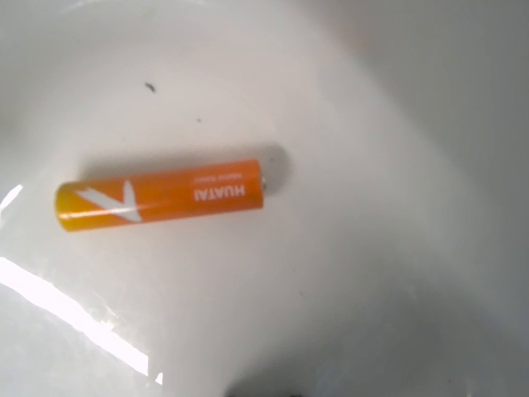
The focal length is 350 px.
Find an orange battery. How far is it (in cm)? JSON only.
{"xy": [224, 187], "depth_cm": 7.3}
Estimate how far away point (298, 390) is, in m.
0.096
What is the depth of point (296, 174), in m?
0.082
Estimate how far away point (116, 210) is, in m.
0.073
